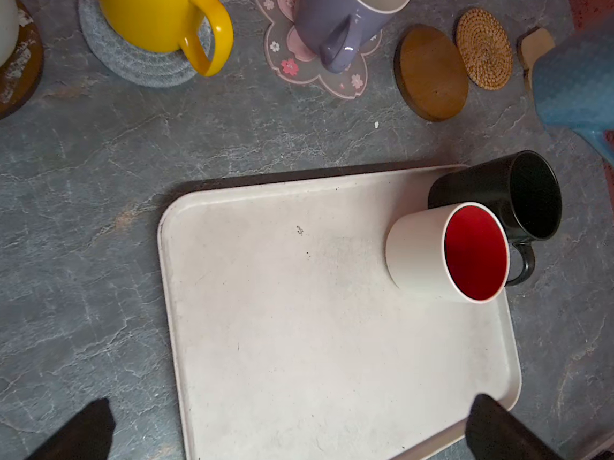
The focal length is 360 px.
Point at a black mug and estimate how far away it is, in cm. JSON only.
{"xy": [508, 196], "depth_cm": 32.8}
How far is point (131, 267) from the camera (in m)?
0.282
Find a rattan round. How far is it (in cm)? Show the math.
Pixel: (485, 48)
Edge pixels: (468, 8), (501, 88)
Apparent size = sqrt((501 - 468)**2 + (88 - 8)**2) = 87 px
Actual size ~ 11.1 cm
Depth = focal length * actual size / apparent size = 360 * 11.1 / 87 = 45.9 cm
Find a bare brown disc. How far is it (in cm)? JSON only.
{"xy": [432, 74], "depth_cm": 43.2}
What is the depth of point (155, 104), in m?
0.305
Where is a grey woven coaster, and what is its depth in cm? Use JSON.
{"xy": [113, 54], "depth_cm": 29.0}
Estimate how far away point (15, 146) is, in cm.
26.1
